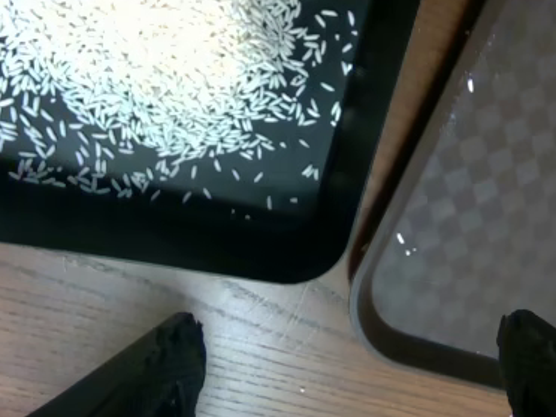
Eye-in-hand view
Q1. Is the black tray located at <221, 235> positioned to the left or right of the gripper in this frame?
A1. left

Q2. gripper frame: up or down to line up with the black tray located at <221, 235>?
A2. Down.

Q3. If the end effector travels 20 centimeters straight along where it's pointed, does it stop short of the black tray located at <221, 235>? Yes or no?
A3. No.

